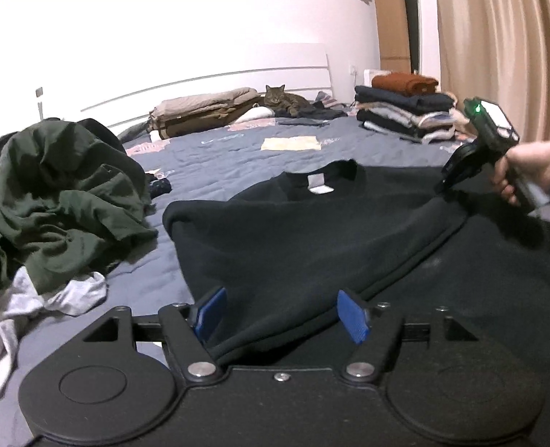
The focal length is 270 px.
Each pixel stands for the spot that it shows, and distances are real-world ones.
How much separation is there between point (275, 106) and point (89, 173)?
4.325 feet

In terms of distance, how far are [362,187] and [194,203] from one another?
1.004 ft

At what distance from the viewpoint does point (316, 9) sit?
1566mm

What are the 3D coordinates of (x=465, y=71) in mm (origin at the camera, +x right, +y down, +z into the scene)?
(1241, -1006, 1236)

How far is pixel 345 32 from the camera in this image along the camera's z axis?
5.633ft

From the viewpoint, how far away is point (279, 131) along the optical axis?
1.10 metres

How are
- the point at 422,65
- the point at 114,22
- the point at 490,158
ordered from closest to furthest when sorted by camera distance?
1. the point at 490,158
2. the point at 114,22
3. the point at 422,65

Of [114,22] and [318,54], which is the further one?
[318,54]

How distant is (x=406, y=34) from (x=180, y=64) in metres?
1.66

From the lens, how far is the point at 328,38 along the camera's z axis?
1697 millimetres

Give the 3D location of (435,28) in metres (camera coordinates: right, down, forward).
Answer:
(1.145, -1.416, 1.307)

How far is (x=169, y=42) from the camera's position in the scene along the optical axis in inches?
52.75

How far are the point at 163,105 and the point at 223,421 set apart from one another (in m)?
1.50

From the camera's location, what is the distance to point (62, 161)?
1.028 ft

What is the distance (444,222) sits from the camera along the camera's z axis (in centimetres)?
33.1

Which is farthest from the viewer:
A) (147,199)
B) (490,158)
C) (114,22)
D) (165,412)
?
(114,22)

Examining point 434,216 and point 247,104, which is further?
point 247,104

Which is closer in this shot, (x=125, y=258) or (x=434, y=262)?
(x=434, y=262)

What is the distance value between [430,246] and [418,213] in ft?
0.25

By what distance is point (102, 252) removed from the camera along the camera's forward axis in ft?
1.05

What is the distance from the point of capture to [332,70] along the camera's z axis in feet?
5.96

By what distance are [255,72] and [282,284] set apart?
1.70 meters

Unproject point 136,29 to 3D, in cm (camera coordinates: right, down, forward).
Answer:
(-90.1, -124.4, 122.8)
